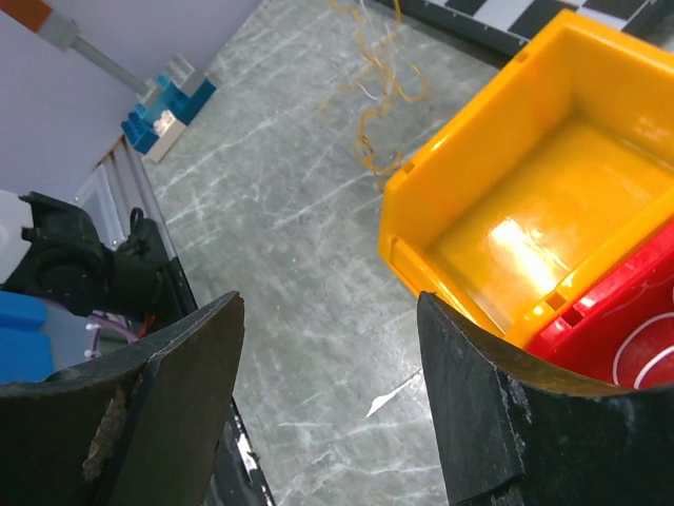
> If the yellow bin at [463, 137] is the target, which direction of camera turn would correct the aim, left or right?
right
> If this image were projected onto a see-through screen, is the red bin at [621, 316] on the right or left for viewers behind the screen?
left
